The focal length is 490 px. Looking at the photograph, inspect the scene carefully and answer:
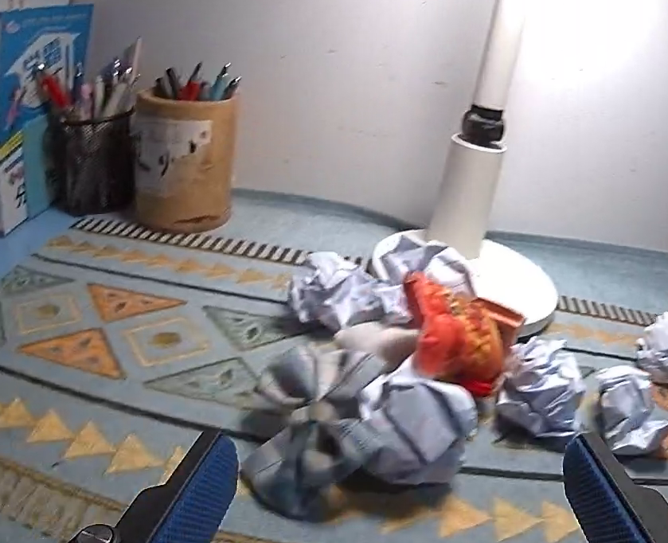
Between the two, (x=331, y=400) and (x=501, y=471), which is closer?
(x=331, y=400)

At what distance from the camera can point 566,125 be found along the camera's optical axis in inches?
16.50

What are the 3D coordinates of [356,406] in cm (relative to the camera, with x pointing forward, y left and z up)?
(20.6, -0.9, -5.8)

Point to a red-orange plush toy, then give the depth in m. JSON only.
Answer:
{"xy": [458, 333], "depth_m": 0.223}

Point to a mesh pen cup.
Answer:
[91, 158]

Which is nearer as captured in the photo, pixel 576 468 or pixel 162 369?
pixel 576 468

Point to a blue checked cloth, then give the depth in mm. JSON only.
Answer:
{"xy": [314, 428], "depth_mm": 202}

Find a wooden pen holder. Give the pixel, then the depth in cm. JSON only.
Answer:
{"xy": [183, 158], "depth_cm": 39.6}

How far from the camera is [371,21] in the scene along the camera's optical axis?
0.409m

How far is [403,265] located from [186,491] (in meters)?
0.241

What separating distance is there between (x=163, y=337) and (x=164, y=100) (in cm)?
20.2

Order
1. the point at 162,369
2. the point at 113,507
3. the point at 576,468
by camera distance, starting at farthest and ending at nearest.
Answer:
the point at 162,369 > the point at 113,507 > the point at 576,468

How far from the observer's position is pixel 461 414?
0.197 metres

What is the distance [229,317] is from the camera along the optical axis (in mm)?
328

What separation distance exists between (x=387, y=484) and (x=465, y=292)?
0.122 meters

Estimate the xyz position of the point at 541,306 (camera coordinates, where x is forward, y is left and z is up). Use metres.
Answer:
(0.354, -0.160, -0.026)

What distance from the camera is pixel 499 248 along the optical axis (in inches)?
17.39

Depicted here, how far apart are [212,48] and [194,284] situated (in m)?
0.244

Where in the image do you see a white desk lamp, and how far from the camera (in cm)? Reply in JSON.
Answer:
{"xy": [482, 205], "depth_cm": 39.0}

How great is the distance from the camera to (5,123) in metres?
0.353

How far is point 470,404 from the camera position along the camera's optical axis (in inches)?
7.91

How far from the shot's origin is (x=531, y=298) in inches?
14.30
